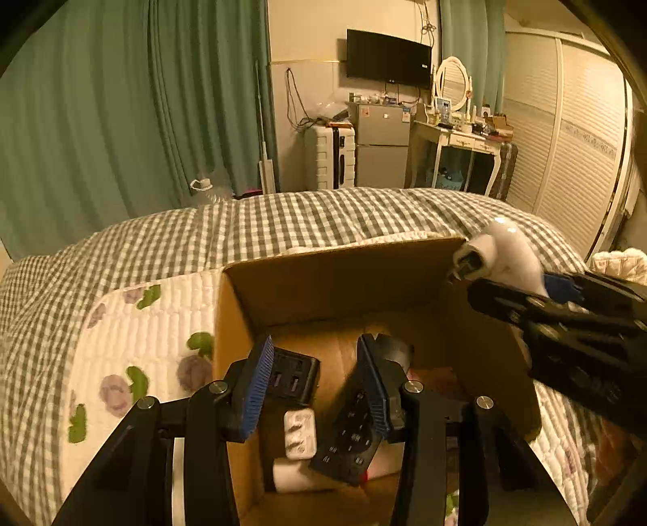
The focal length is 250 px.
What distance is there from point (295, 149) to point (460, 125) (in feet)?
4.54

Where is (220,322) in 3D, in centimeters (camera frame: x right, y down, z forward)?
(-6.1, 3.0, 15.4)

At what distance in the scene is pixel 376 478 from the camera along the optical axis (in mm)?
155

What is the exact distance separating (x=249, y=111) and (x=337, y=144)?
79.5 cm

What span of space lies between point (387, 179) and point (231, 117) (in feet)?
4.25

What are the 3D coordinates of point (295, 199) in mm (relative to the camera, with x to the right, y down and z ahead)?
(-33, -138, 428)

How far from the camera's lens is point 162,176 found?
1547 mm

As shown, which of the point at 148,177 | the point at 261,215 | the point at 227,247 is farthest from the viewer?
the point at 148,177

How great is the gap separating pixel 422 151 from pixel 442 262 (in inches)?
77.80

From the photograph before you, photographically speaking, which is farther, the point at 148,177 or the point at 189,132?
the point at 189,132

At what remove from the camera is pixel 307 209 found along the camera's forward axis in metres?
0.40

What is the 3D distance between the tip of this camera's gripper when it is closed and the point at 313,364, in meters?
0.06

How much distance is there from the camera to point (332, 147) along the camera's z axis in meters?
1.44

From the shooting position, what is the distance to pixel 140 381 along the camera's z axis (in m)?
0.20

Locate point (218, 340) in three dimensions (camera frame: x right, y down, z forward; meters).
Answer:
(-0.060, 0.040, 0.146)

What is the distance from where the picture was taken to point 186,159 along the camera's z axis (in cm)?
167.4

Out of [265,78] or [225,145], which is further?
[225,145]

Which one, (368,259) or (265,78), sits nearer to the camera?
(368,259)

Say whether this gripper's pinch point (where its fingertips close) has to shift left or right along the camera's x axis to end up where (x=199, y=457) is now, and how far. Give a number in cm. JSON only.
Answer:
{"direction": "left", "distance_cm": 2.7}

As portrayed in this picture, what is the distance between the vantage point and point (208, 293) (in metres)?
0.29

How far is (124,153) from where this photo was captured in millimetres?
990

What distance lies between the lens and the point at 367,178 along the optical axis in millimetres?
1650

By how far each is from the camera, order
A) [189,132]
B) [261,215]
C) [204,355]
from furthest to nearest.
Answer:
[189,132] > [261,215] > [204,355]

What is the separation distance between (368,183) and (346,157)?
0.28m

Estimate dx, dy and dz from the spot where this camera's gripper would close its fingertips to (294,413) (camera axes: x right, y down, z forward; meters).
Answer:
(-0.015, 0.067, 0.036)

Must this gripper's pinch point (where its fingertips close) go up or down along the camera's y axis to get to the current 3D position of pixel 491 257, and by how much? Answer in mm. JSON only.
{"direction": "up", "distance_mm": 45}

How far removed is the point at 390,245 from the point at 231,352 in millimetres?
146
